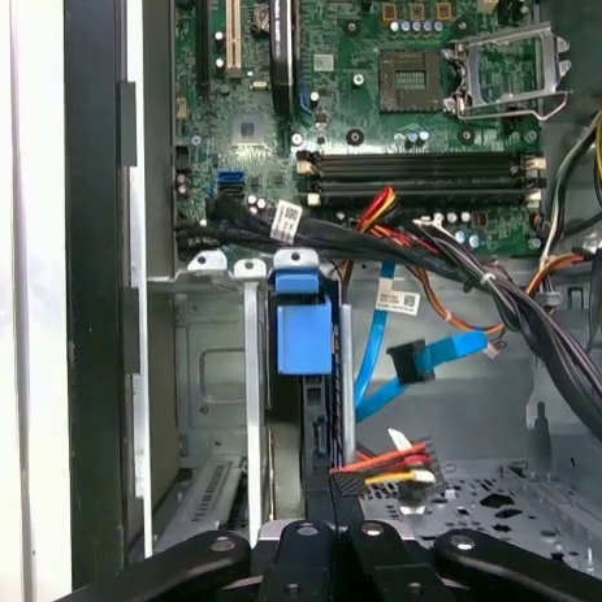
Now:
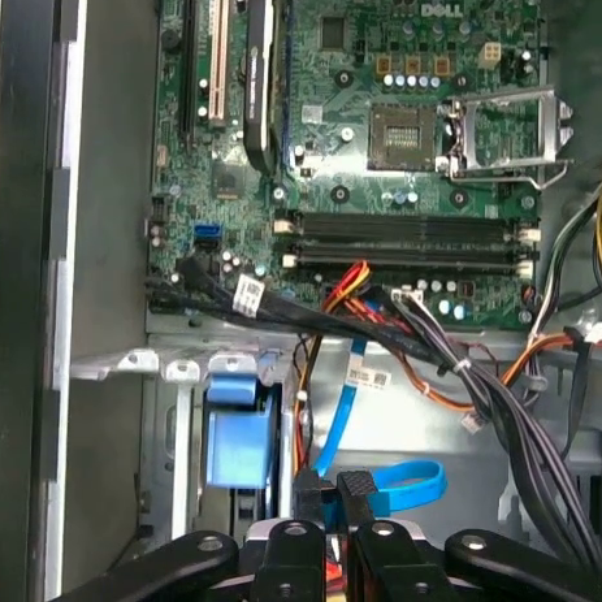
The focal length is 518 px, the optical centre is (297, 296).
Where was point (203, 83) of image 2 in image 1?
[219, 36]
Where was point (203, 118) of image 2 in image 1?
[220, 70]
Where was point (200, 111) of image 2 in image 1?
[217, 63]
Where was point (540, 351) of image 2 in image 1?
[552, 271]
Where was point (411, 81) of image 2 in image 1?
[416, 26]
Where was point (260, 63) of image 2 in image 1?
[283, 3]
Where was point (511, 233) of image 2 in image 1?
[518, 164]
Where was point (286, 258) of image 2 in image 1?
[310, 196]
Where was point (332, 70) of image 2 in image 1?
[340, 20]
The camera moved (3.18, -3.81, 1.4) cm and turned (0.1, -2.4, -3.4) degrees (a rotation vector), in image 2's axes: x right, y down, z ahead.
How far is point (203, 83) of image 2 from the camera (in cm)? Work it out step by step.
In image 1: (219, 36)
Lens distortion: small
With the camera's turn undone = (219, 36) rotated by (-0.1, 2.4, 3.4) degrees = (257, 35)
Shift in x = 257 - 203 = 54 px
Pixels from centre = 257 - 297 = -40 px
Depth = (focal length * move right - pixels from centre * move ahead) / shift = (518 * 3.18 - (-40) * 1.4) / 54 = (1647.24 - (-56)) / 54 = 1703.24 / 54 = 31.5 cm
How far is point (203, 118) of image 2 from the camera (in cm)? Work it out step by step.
In image 1: (220, 70)
Lens distortion: small
With the camera's turn undone = (220, 70) rotated by (-0.1, 2.4, 3.4) degrees = (255, 69)
Shift in x = 255 - 203 = 52 px
Pixels from centre = 255 - 297 = -42 px
Depth = (focal length * move right - pixels from centre * move ahead) / shift = (518 * 3.18 - (-42) * 1.4) / 52 = (1647.24 - (-58.8)) / 52 = 1706.04 / 52 = 32.8 cm
